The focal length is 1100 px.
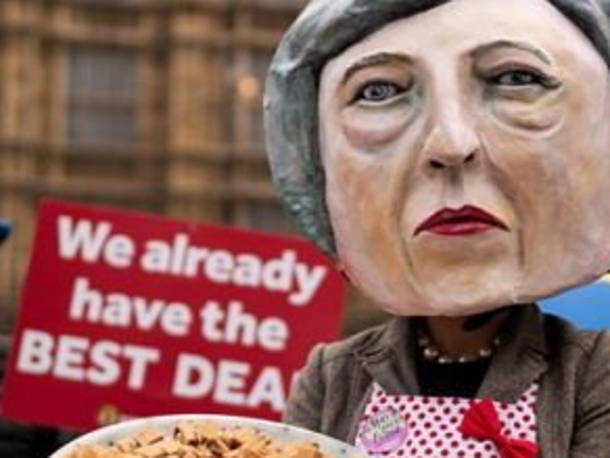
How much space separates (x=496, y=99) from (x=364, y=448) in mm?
477

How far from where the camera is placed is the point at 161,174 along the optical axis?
17512 mm

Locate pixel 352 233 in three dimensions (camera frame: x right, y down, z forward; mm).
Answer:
(63, 6, 1510)

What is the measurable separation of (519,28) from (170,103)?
653 inches

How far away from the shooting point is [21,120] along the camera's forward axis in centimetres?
1712

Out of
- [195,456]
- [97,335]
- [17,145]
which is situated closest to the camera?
[195,456]

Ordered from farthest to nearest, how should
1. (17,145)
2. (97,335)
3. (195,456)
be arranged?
(17,145) → (97,335) → (195,456)

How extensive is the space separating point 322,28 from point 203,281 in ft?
8.59

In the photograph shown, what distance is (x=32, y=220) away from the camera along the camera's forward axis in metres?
17.1

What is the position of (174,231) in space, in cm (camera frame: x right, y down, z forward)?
(-49, 1, 408)

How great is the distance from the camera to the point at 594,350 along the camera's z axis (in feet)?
4.72

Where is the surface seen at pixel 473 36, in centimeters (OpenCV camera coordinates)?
(21, -24, 143)

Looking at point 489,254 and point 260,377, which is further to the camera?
point 260,377

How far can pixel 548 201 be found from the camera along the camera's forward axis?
56.4 inches

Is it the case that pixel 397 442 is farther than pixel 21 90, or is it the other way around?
pixel 21 90

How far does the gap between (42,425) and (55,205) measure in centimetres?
100

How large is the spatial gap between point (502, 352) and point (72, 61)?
1700 cm

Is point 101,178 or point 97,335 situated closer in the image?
point 97,335

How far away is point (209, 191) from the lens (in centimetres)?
1747

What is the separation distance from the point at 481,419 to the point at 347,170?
1.23 ft

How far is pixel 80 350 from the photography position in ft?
12.7

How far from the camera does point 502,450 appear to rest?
1.33 metres

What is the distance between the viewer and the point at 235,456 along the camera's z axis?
1300 millimetres
